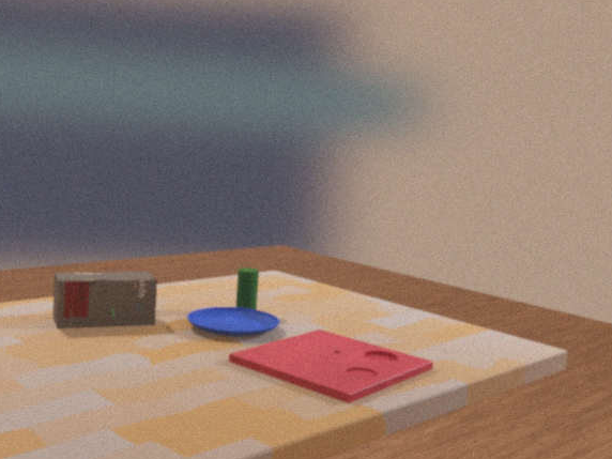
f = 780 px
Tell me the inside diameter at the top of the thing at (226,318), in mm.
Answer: About 128 mm.
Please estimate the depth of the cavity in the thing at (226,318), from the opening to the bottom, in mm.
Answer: About 11 mm.
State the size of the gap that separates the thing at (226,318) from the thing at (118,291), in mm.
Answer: About 44 mm.
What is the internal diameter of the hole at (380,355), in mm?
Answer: About 44 mm.
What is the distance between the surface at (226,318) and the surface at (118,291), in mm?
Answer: About 169 mm.
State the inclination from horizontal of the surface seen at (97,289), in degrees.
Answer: About 90°.
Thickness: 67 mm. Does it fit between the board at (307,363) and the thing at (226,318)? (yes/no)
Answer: No.
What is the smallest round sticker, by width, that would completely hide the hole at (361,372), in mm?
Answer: About 38 mm.
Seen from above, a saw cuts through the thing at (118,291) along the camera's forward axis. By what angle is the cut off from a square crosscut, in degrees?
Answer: About 23°.
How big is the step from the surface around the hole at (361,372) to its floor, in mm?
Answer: About 3 mm.
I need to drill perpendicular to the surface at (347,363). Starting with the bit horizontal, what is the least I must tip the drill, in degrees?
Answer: About 88°.
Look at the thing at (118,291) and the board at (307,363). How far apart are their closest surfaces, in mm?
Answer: About 178 mm.
